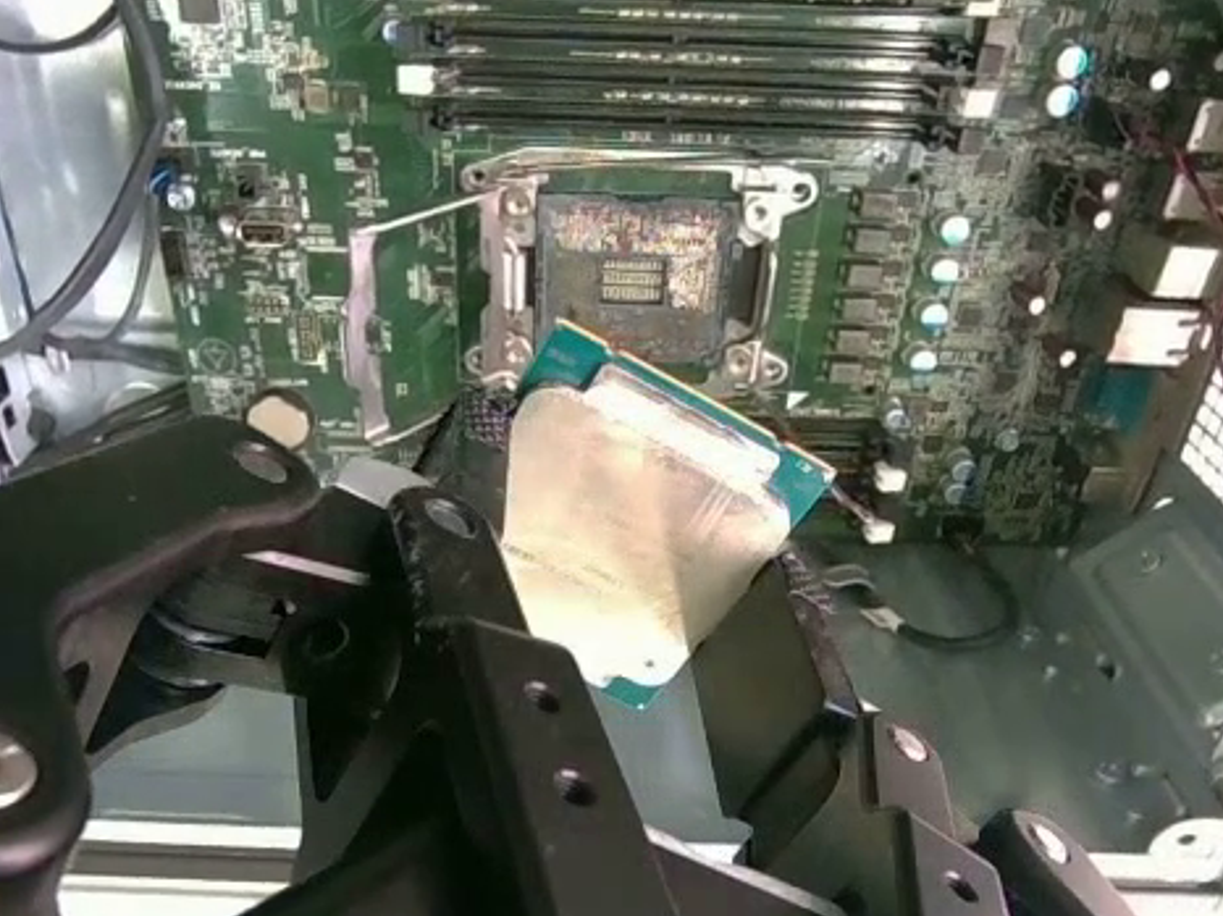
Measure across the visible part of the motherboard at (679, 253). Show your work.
Physical size ~ 30.0 cm
Edges: (164, 253), (1219, 253)
Size in pixels = 1219 - 164 = 1055 px
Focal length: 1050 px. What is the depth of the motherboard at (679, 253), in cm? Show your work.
Distance = focal length * physical size / size in pixels = 1050 * 30.0 / 1055 = 29.9 cm
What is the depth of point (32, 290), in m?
0.335
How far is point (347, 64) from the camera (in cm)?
28.4
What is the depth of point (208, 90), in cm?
28.8
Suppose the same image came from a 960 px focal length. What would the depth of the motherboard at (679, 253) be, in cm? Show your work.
Distance = focal length * physical size / size in pixels = 960 * 30.0 / 1055 = 27.3 cm
